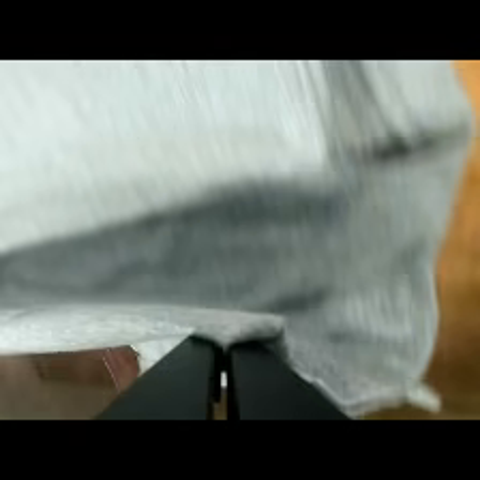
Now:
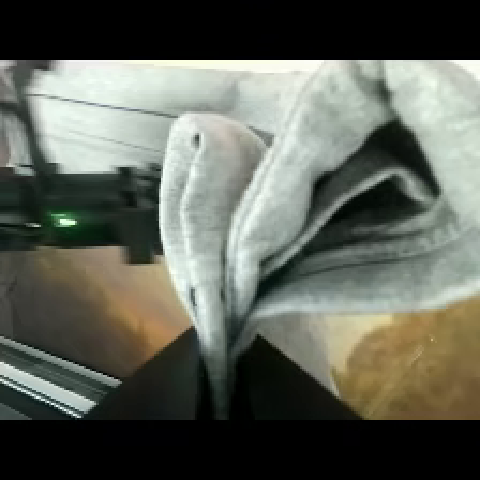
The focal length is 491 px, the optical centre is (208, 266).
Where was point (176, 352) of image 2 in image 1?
on the gripper
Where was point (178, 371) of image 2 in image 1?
on the gripper
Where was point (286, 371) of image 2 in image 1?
on the gripper
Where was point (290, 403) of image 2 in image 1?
on the gripper
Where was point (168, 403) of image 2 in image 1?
on the gripper
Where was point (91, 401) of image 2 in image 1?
moved
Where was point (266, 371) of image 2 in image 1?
on the gripper
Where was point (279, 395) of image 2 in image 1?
on the gripper
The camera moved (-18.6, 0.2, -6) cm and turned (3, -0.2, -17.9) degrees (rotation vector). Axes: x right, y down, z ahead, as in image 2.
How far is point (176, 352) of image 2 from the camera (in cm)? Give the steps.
In image 1: it moves with the camera, so can't triangulate
Depth by eye ≈ 15.8 cm
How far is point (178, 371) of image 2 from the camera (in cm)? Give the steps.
In image 1: it moves with the camera, so can't triangulate
Depth by eye ≈ 14.3 cm
